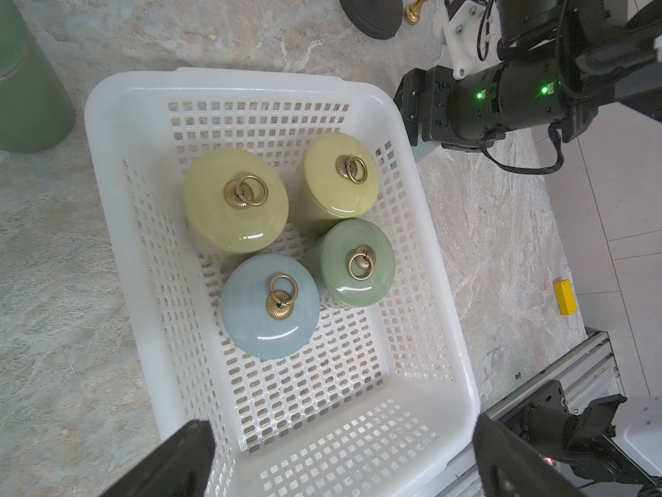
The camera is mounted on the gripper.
**Any idea how wide the grey-blue tea canister near (269, 301) is? Answer in a sentence.**
Edge to edge, the grey-blue tea canister near (269, 301) spans 7.8 cm.

**Along the viewing direction, how far away is the green canister near (349, 261)? Answer in a sentence.**
The distance between the lens and the green canister near (349, 261) is 25.7 cm.

